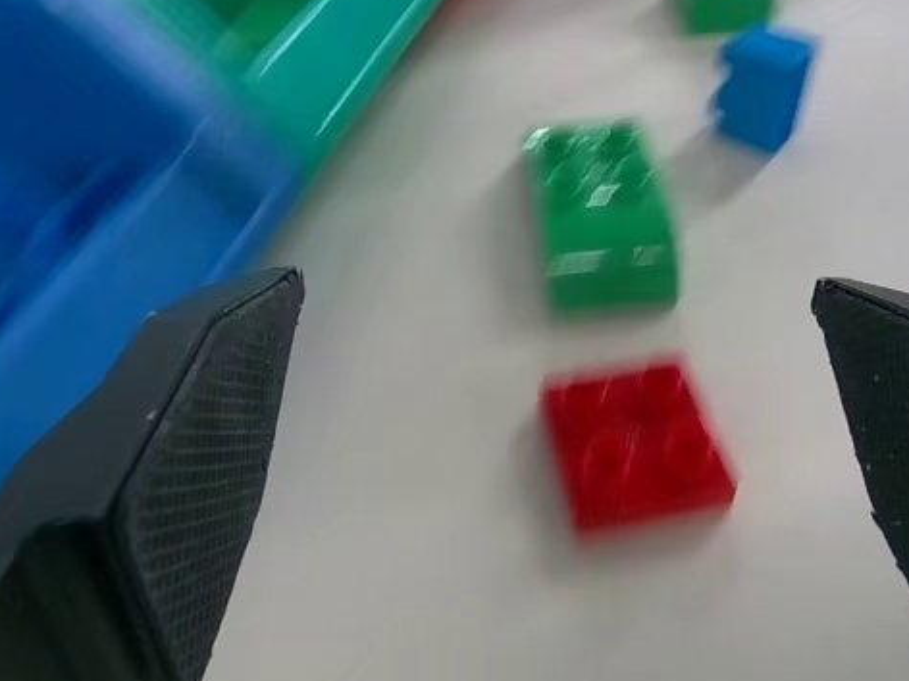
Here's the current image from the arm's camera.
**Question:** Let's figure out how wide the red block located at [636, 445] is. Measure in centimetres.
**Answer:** ~3.1 cm.

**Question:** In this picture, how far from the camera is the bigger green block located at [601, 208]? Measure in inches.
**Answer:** ~7.5 in.

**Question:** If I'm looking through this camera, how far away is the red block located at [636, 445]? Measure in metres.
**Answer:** ~0.151 m.

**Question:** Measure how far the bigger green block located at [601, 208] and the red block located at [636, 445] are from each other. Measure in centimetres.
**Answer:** ~6.4 cm.

